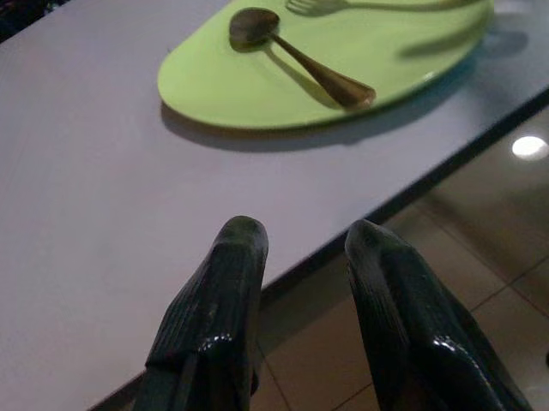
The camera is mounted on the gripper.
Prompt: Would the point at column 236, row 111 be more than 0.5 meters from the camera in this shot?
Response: No

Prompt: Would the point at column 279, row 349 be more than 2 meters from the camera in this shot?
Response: No

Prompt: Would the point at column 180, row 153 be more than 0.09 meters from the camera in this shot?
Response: Yes

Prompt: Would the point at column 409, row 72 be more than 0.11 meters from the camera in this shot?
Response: Yes

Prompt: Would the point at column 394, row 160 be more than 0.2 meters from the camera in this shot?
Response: No

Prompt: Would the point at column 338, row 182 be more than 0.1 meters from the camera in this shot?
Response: Yes

